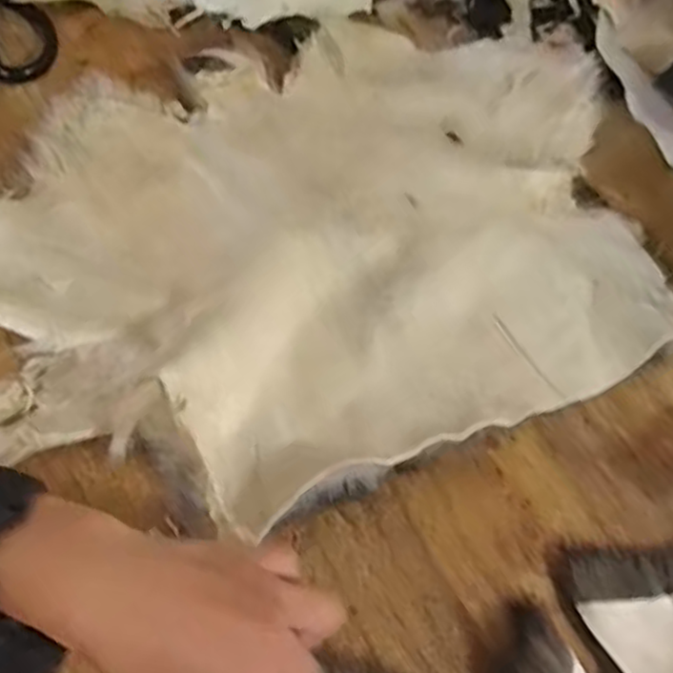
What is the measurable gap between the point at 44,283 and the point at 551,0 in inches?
18.20

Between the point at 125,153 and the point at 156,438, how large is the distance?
0.219 meters

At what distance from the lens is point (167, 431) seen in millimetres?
371

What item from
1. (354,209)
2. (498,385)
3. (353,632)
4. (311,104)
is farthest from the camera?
(311,104)

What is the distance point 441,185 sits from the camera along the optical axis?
20.23 inches

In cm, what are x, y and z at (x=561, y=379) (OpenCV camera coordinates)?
(13.1, 2.7, 44.0)

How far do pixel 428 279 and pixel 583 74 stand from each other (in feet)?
0.684

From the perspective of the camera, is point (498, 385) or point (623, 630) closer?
point (623, 630)

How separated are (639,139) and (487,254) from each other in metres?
0.143

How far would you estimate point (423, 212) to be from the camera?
0.498 meters

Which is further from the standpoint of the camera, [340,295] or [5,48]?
[5,48]

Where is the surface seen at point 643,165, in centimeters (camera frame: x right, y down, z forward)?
(20.4, -11.2, 52.7)

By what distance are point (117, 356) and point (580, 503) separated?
0.888ft

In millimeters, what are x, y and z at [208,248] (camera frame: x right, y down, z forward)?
(-79, -53, 455)

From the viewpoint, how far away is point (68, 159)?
48.8 cm

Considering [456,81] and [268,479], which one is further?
[456,81]

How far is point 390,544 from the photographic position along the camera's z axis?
38.2cm

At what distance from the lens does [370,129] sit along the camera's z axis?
0.538 metres

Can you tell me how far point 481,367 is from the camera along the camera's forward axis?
43.6 cm

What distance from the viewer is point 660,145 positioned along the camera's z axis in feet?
1.706

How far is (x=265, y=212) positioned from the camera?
18.68 inches

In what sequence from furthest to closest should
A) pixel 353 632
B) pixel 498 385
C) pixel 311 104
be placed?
pixel 311 104, pixel 498 385, pixel 353 632

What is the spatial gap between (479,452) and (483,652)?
10.8 centimetres
